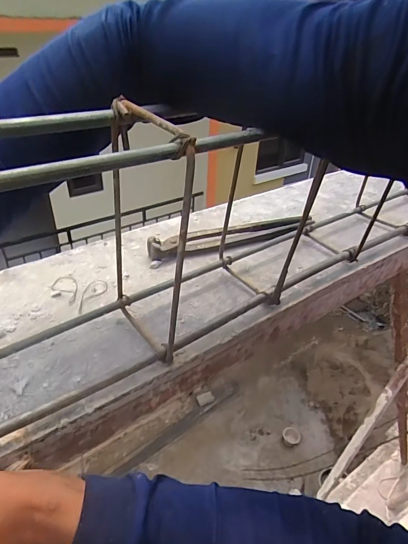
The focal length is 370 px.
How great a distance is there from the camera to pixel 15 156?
25.1 cm

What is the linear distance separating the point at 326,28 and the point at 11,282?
379 millimetres

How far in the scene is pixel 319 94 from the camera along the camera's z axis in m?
0.22

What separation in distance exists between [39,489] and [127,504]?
0.187ft

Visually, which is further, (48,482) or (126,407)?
(126,407)

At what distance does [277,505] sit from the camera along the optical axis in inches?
11.30

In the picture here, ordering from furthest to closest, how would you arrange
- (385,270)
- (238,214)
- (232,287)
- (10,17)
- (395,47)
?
(10,17) → (238,214) → (385,270) → (232,287) → (395,47)

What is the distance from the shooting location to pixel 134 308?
38.5 centimetres

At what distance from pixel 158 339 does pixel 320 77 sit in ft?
0.82

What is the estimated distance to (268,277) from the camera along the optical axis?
44.2cm

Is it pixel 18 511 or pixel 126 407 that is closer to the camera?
pixel 18 511

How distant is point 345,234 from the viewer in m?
0.53

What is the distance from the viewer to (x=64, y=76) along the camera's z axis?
0.25 metres

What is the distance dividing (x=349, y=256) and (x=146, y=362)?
28.4 cm

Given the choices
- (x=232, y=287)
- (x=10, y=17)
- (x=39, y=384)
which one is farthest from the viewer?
(x=10, y=17)

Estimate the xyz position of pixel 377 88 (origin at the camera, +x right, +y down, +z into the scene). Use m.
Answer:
(0.097, -0.103, 0.207)

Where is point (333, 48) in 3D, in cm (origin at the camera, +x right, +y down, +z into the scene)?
(7.6, -13.2, 21.9)

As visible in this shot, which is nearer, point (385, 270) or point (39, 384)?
point (39, 384)

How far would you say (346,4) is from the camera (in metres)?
0.23

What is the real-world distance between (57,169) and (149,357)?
7.27 inches

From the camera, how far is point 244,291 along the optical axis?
0.42m

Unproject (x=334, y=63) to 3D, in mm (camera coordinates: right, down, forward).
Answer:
(77, -123, 219)

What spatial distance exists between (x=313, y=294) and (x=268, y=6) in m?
0.28
